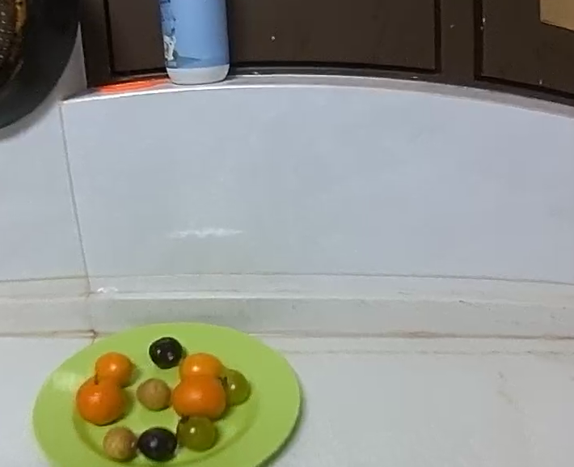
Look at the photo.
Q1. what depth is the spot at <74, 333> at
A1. approximately 48.8 centimeters

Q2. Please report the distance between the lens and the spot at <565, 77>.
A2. approximately 48.9 centimeters

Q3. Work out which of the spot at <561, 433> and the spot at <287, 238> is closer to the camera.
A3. the spot at <561, 433>

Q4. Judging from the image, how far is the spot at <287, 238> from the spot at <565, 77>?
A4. approximately 37.5 centimeters

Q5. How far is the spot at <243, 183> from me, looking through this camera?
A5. approximately 45.9 centimeters

